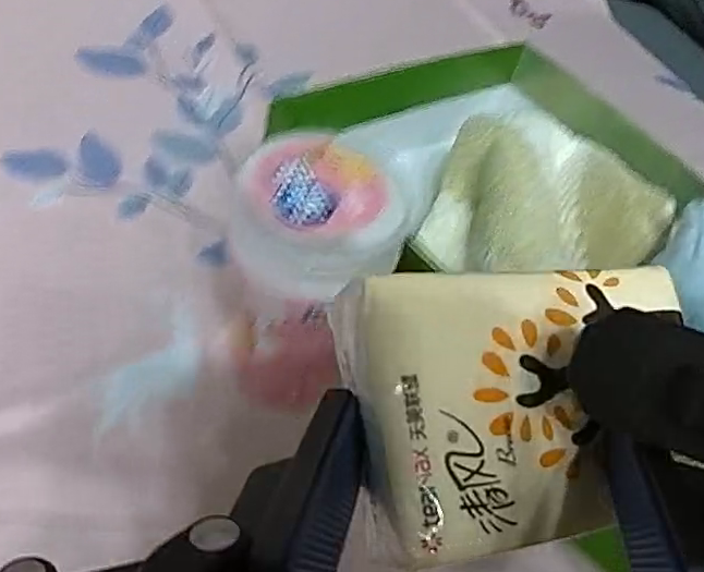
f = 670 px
<question>Let me know the depth of point <656, 372>. (Unit: millimetres) No need to be exact. Just the number.</question>
<answer>90</answer>
<question>How far back from the lens is point <218, 107>? (Unit: millimetres) No need to be exact. Just the number.</question>
<answer>407</answer>
<question>Tell me the distance from the viewpoint to point <375, 299>. (Unit: millimetres) No need to be exact. Just the number.</question>
<answer>118</answer>
<question>What distance is point <466, 227> from the camera at? (Unit: millimetres) No need to be exact. Just the number.</question>
<answer>326</answer>
<question>Ranking point <534, 394> and point <147, 546> by distance from the camera, which comes out farther?</question>
<answer>point <147, 546></answer>
<question>I'd like to know the distance between point <656, 372> and point <534, 394>. (Unit: millimetres) No need to be exact. Just the number.</question>
<answer>30</answer>
<question>the depth at point <471, 457>? (Unit: millimetres) No need to be exact. Just the number.</question>
<answer>114</answer>
